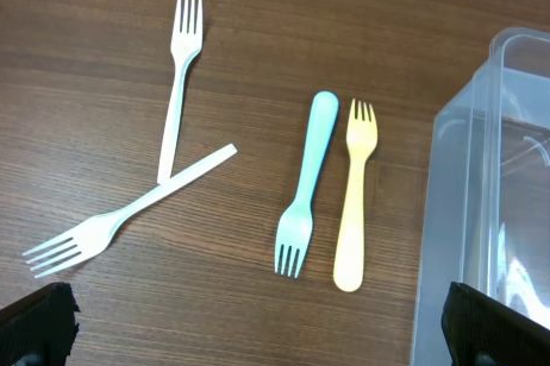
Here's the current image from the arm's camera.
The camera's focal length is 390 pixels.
Prompt: would 40 centimetres of forward travel leave the gripper short of the yellow fork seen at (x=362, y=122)
Return JSON.
Response: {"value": false}

Prompt: Quick one: is the yellow fork leftward of the tool tip? Return JSON.
Response: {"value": false}

